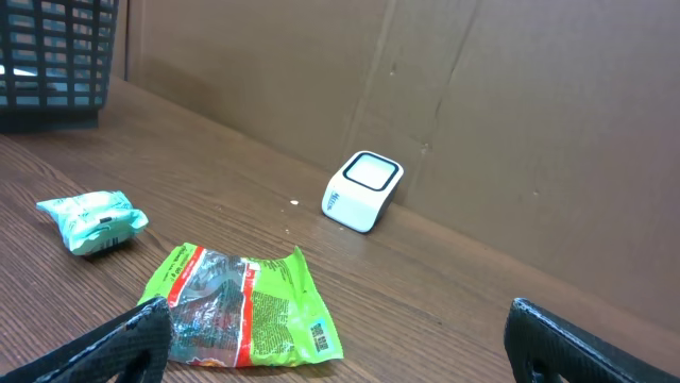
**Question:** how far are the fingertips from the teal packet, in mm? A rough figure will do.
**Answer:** Around 324 mm to the teal packet.

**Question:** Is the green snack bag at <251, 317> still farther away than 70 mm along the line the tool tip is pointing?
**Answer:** Yes

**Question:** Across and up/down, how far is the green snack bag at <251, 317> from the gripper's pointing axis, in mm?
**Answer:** It's 73 mm to the left and 145 mm down.

